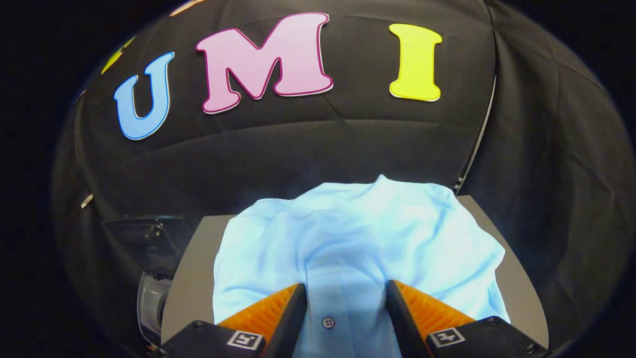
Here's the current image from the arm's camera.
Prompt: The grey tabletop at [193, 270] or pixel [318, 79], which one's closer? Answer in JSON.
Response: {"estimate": "grey tabletop at [193, 270]"}

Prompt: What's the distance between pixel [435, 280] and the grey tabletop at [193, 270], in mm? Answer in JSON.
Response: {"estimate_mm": 245}

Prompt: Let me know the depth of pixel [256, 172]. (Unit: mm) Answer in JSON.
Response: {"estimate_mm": 577}

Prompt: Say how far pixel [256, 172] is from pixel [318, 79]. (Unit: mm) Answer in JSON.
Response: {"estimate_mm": 334}

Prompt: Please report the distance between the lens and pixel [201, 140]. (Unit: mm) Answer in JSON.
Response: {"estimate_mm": 506}

